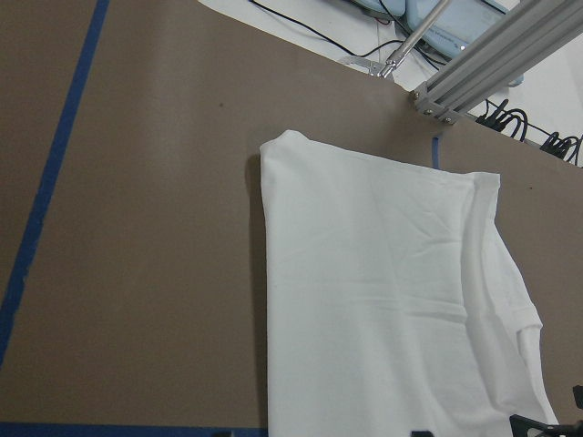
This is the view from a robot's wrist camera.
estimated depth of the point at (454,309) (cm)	45.7
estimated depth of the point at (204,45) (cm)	42.5
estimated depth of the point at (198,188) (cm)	36.8
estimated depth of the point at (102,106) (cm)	35.3
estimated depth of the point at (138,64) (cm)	38.3
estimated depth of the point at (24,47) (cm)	34.1
